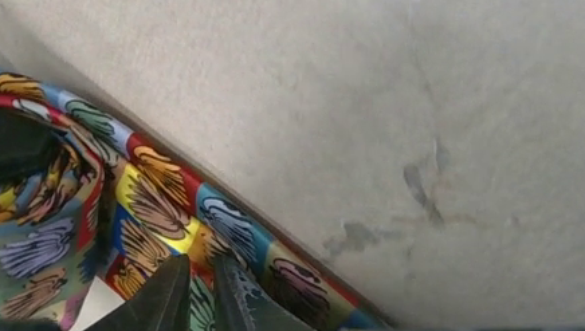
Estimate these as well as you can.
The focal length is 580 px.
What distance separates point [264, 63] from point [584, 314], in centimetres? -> 7.1
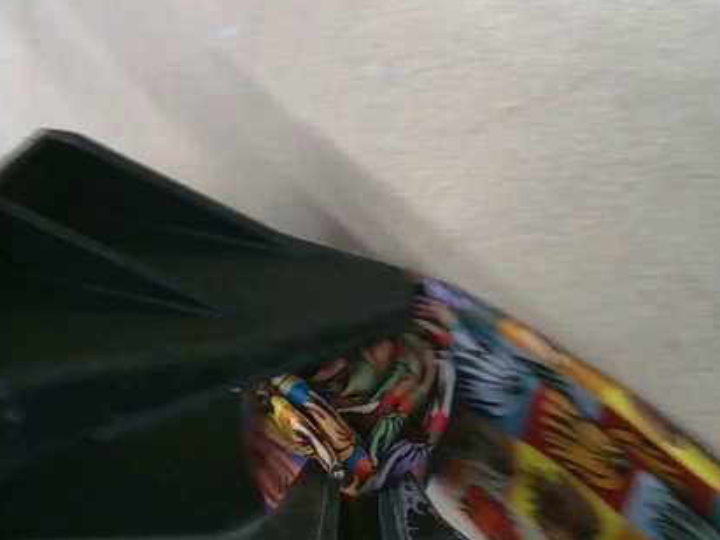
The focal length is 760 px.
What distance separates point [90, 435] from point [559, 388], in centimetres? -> 7.9
